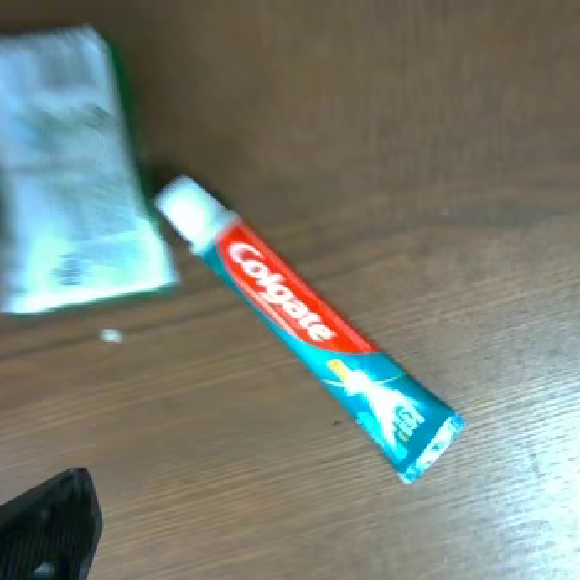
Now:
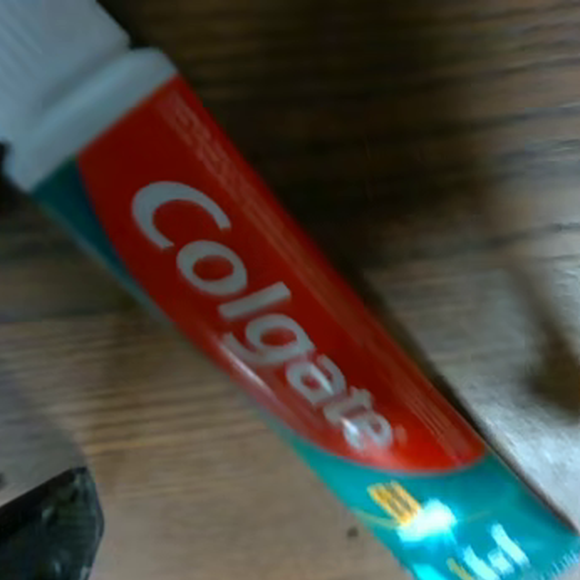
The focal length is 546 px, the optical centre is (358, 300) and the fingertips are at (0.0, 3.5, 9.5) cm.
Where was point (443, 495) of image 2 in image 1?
[361, 366]
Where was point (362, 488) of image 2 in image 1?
[323, 362]
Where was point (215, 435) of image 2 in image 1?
[264, 369]
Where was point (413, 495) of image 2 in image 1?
[347, 366]
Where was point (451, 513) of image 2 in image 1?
[368, 377]
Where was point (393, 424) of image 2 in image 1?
[330, 330]
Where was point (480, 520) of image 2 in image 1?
[386, 384]
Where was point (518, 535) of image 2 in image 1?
[413, 400]
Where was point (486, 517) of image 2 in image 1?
[389, 383]
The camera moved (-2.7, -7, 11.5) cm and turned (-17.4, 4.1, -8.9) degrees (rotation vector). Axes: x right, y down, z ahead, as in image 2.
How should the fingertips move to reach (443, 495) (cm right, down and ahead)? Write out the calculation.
In image 1: (361, 366)
Lens distortion: small
Corrected for the turn = (361, 366) rotated by (17.4, -4.1, 8.9) degrees = (324, 196)
Disparity in y = 196 - 495 = -299 px
Pixels from centre = 196 - 300 = -104 px
Depth = (focal length * move down - pixels from centre * move ahead) / disparity = (546 * (-7) - (-104) * 11.5) / (-299) = (-3822 - (-1196)) / (-299) = -2626 / (-299) = 8.8 cm
Right of the camera = (x - centre x) * depth / focal length = (443 - 358) * 8.8 / 546 = 1.4 cm
Down from the camera = (y - centre y) * depth / focal length = (495 - 300) * 8.8 / 546 = 3.1 cm
Offset = (right, down, depth) - fingertips = (1.4, 3.1, 8.8) - (0.0, 3.5, 9.5) = (1.4, -0.4, -0.7) cm
Would the fingertips close on that exact spot? yes
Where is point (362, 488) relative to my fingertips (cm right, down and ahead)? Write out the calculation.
In image 1: (323, 362)
Lens distortion: small
Corrected for the turn = (323, 362) rotated by (17.4, -4.1, 8.9) degrees = (286, 186)
Disparity in y = 186 - 488 = -302 px
Pixels from centre = 186 - 300 = -114 px
Depth = (focal length * move down - pixels from centre * move ahead) / disparity = (546 * (-7) - (-114) * 11.5) / (-302) = (-3822 - (-1311)) / (-302) = -2511 / (-302) = 8.3 cm
Right of the camera = (x - centre x) * depth / focal length = (362 - 358) * 8.3 / 546 = 0.1 cm
Down from the camera = (y - centre y) * depth / focal length = (488 - 300) * 8.3 / 546 = 2.9 cm
Offset = (right, down, depth) - fingertips = (0.1, 2.9, 8.3) - (0.0, 3.5, 9.5) = (0.1, -0.6, -1.2) cm
Would the fingertips close on that exact spot? maybe
